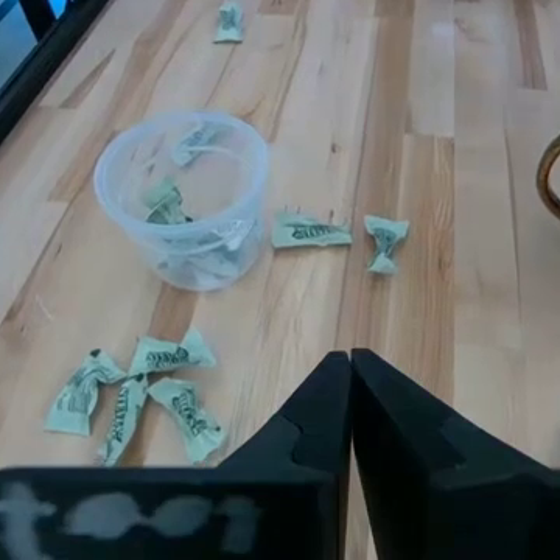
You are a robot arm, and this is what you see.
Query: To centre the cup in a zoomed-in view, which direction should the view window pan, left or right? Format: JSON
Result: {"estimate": "left"}
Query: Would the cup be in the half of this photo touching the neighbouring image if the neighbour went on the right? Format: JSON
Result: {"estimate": "no"}
